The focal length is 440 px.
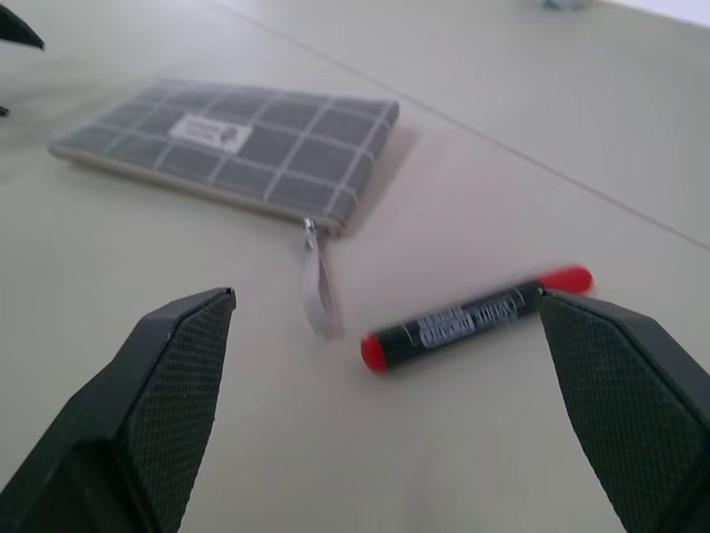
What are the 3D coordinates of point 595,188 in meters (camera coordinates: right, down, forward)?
(0.158, -0.052, 0.286)

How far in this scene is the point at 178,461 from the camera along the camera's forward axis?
6.8 centimetres

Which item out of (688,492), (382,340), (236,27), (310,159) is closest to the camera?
(688,492)

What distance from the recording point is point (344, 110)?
318 millimetres

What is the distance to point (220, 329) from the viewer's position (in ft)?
0.30

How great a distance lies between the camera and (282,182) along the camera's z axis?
0.27 m

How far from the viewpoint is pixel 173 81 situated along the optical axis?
37.1 cm

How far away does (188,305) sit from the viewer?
82 mm

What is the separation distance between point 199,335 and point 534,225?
230 mm

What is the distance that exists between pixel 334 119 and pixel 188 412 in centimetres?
27.0

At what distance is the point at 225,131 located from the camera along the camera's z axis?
30.4 cm

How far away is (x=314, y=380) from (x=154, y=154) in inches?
7.62

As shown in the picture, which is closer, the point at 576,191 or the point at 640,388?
the point at 640,388

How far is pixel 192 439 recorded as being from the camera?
7.4 cm

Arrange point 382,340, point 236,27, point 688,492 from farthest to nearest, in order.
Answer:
point 236,27, point 382,340, point 688,492

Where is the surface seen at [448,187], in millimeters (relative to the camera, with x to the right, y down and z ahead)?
(63, -53, 287)

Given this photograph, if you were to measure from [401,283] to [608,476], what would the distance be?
159 millimetres

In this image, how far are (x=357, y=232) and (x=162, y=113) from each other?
0.18m

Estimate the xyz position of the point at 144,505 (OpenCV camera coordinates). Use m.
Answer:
(-0.028, 0.033, 0.060)

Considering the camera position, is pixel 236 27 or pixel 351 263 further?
pixel 236 27

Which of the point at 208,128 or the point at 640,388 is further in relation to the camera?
the point at 208,128

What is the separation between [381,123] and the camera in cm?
31.1
